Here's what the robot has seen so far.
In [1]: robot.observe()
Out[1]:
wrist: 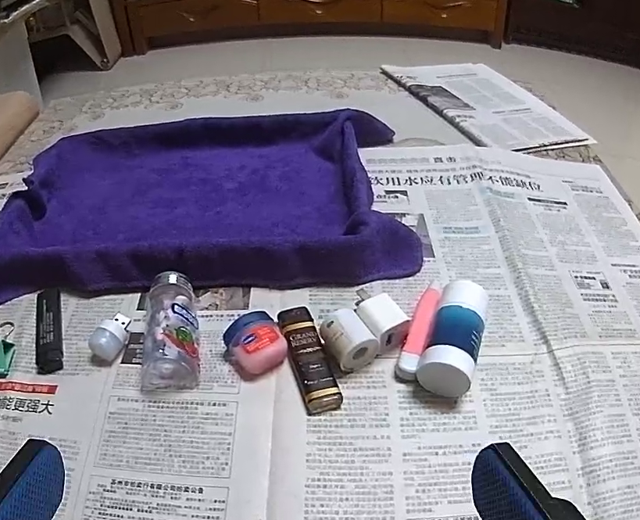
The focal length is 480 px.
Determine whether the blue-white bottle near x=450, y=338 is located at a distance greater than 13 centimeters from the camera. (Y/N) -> Y
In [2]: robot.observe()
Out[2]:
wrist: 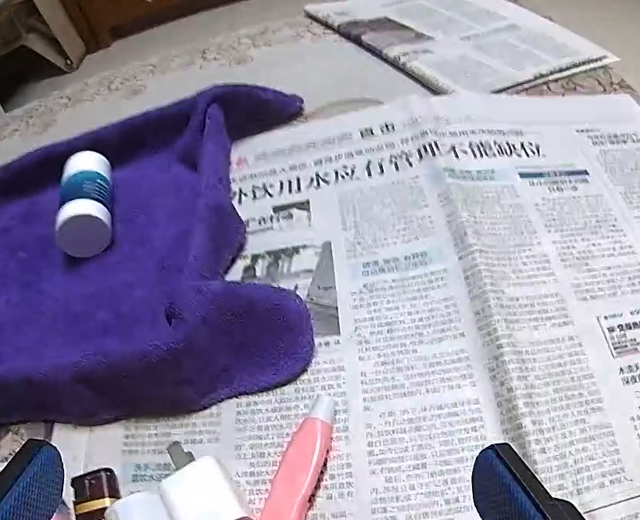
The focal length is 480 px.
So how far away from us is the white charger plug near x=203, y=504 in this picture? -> around 14.9 centimeters
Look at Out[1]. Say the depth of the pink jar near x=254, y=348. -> around 30.1 centimeters
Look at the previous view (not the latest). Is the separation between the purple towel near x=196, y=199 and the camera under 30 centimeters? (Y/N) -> N
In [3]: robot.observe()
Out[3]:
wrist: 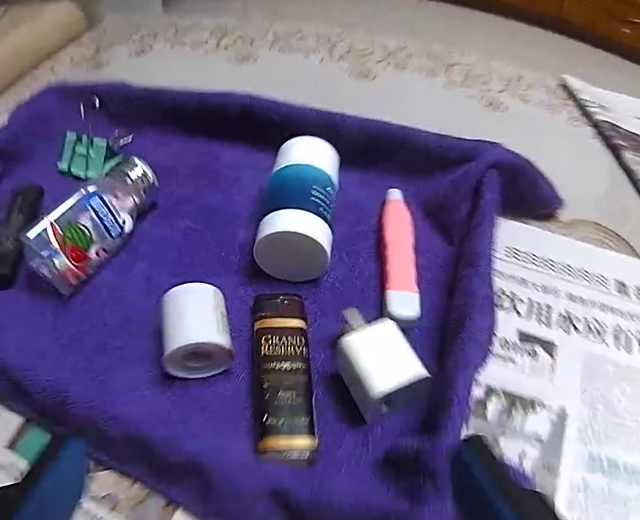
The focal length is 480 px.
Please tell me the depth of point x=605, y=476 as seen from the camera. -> around 17.5 centimeters
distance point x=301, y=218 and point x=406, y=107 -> around 19.4 centimeters
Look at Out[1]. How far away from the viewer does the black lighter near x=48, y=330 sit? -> around 31.8 centimeters
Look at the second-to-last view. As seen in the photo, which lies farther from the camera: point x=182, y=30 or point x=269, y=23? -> point x=182, y=30
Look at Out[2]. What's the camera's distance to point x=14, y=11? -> around 158.4 centimeters
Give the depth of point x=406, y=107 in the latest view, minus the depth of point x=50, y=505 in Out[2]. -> 27.6 centimeters
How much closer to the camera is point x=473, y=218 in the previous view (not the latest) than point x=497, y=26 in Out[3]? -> 137.5 centimeters
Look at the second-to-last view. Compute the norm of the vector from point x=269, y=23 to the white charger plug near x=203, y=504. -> around 49.2 centimeters
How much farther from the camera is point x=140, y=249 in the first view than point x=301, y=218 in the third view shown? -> 13.0 centimeters
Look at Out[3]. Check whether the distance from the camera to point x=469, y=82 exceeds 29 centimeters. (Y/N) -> Y
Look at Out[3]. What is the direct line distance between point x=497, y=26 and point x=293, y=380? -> around 186.1 centimeters
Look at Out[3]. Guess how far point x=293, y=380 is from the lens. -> around 18.8 centimeters
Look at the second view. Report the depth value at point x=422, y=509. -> around 16.0 centimeters
